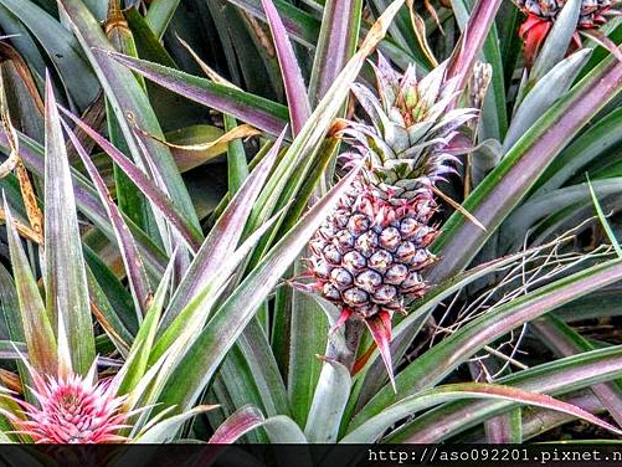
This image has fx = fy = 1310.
**i wonder if the pineapple crown leaves is wider than 0.05 m
Answer yes or no.**
yes

**When you look at this picture and think about how far things are from the camera, which would you say is nearer, the long pointed leaf at [63, 247] or the purple-tinged leaf at [550, 142]?**
the long pointed leaf

**How far apart, point to point, are the pineapple crown leaves at [406, 126] and the purple-tinged leaf at [550, 142]?**
~0.280 m

**What depth would a depth sensor at the camera report for the pineapple crown leaves?**
~0.920 m

